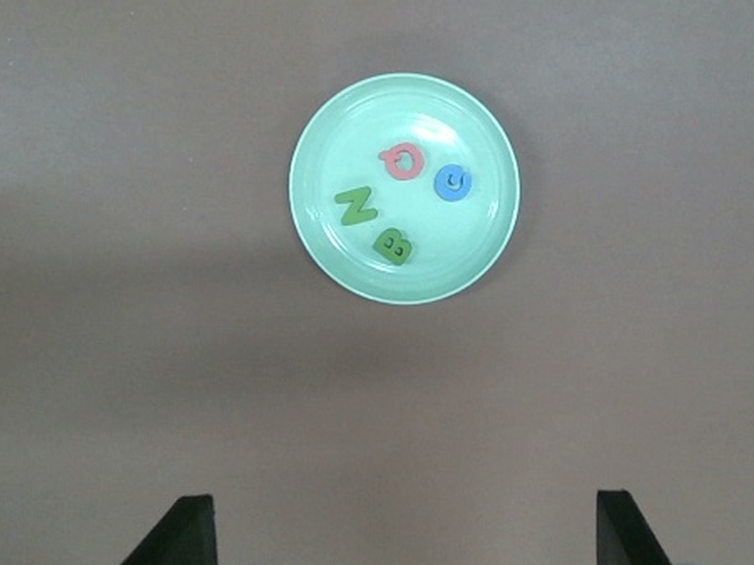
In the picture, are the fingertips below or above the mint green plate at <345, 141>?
below
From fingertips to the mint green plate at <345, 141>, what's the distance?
0.446 meters
